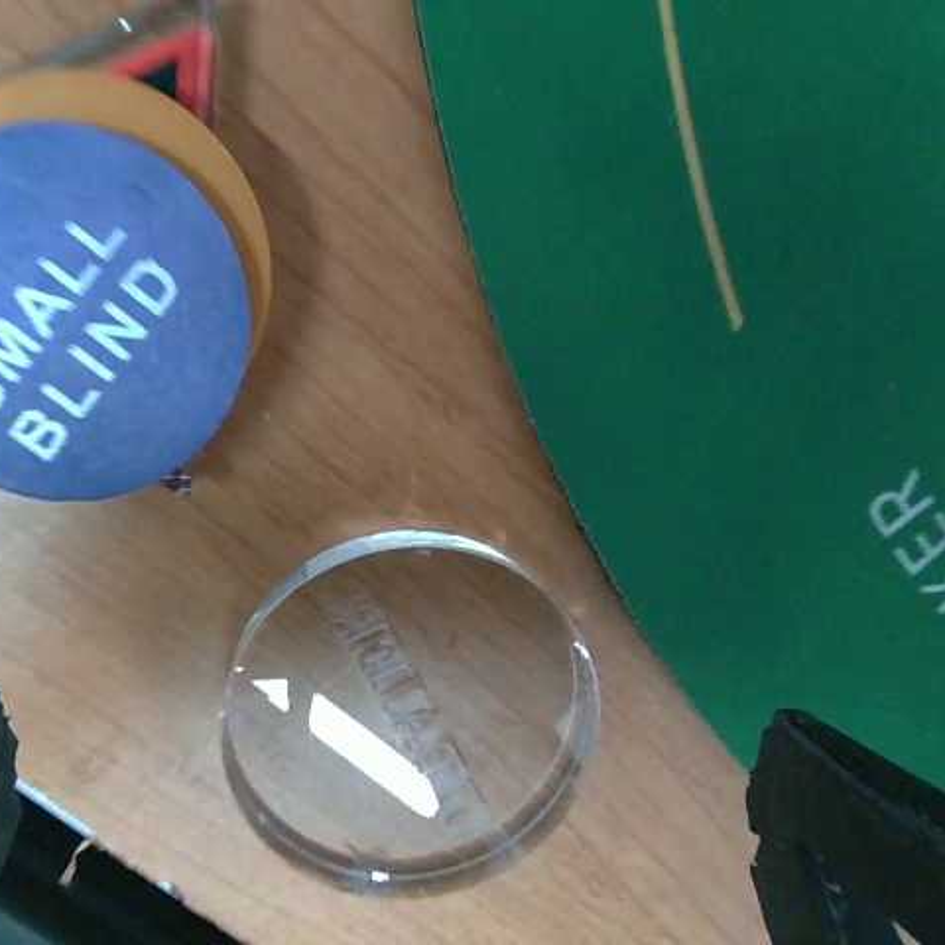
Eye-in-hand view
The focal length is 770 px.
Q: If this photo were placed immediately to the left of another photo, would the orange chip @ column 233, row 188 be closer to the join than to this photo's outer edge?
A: no
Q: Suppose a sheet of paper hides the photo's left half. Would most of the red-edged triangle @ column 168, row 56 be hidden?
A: yes
